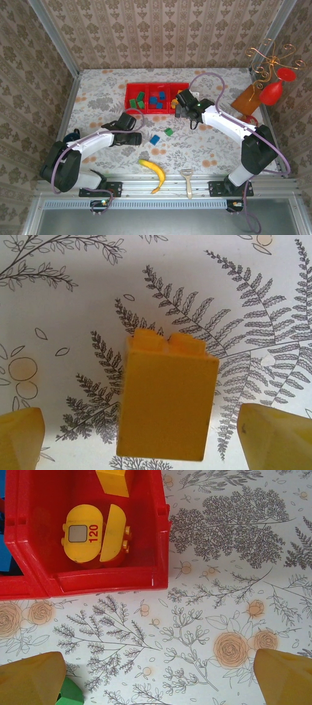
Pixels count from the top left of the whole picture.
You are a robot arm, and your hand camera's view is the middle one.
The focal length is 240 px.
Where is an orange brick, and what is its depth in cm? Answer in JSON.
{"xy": [164, 394], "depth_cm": 8.9}
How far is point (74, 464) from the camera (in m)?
0.115
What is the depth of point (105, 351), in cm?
11.0
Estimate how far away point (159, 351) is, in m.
0.089
